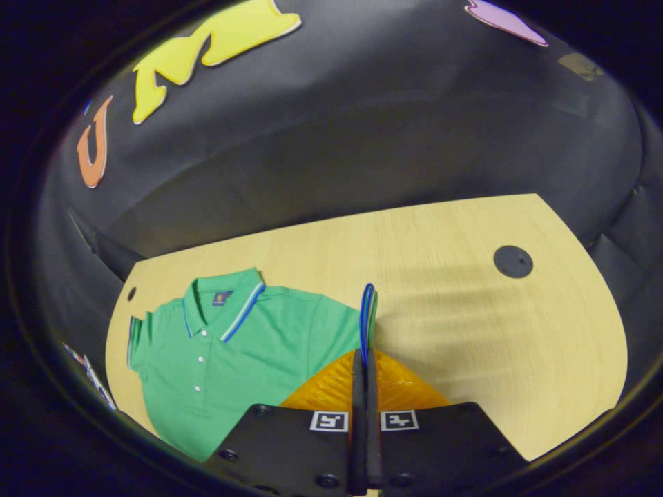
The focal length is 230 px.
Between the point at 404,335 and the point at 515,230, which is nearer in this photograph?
the point at 404,335

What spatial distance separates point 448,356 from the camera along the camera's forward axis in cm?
16.0

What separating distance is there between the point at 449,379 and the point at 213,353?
282 mm

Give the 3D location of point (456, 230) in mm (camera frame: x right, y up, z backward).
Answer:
(170, 29, -270)

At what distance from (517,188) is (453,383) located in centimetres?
36.2

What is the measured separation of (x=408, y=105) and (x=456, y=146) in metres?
0.095

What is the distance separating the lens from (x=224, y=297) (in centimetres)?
30.6

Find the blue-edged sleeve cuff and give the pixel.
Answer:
(367, 320)

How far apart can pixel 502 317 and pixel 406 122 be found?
280 mm

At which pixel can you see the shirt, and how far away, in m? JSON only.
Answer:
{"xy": [229, 359], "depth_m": 0.225}

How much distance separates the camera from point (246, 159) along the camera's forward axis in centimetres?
28.6

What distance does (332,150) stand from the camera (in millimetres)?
271

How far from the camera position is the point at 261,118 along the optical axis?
0.759 feet

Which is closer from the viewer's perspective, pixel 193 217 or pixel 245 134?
pixel 245 134

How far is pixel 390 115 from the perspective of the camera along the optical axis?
220 millimetres

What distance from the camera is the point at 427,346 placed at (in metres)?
0.175

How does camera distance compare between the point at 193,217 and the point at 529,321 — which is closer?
the point at 529,321

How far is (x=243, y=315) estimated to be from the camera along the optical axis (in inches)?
10.63

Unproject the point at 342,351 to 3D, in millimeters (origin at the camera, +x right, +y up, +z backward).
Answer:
(8, -117, -202)
